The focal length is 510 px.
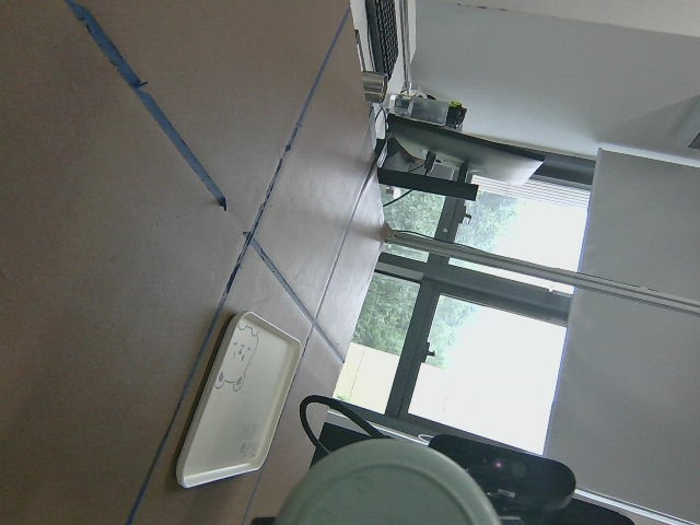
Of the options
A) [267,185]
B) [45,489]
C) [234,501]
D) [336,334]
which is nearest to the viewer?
[45,489]

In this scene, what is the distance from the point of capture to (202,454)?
653 mm

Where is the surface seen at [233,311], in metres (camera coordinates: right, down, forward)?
(-0.147, 0.058, 0.641)

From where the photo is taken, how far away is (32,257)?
33.1 centimetres

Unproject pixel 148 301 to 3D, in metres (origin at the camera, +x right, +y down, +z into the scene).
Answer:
(-0.184, 0.033, 0.464)

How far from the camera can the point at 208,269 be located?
55.6 cm

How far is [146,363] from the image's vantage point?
487 mm

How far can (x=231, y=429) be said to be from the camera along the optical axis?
0.727m

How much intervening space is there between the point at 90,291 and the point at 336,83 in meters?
0.538

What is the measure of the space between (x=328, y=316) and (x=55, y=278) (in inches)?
30.13

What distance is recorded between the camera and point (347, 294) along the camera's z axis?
1.215m

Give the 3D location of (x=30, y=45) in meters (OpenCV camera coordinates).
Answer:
(-0.186, -0.128, 0.294)

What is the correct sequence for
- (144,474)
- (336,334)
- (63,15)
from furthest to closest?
(336,334), (144,474), (63,15)

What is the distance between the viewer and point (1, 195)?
11.80 inches

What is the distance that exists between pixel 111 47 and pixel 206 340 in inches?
13.35

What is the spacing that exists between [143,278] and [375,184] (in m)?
0.840

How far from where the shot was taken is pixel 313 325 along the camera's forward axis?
3.293 ft

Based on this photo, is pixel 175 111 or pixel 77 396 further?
pixel 175 111

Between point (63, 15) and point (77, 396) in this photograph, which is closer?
point (63, 15)

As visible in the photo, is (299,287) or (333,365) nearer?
(299,287)

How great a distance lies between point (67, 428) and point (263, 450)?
51.9 cm

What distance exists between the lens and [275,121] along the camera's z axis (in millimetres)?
622

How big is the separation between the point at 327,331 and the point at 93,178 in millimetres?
791
